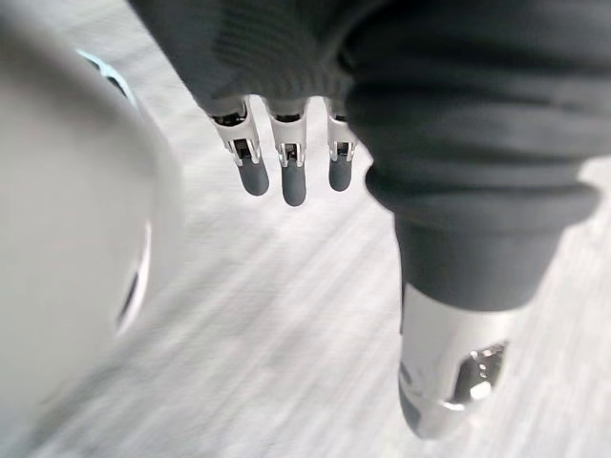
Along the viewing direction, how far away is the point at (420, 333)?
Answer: ~6.4 centimetres
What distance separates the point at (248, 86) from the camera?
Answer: ~8.0 centimetres
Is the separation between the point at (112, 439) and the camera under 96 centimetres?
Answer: yes
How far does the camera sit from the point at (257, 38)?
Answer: ~5.7 centimetres
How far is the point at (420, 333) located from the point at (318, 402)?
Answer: ~69.4 centimetres
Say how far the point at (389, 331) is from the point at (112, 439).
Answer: ~63.1 centimetres
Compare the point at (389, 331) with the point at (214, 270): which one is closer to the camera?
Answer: the point at (214, 270)
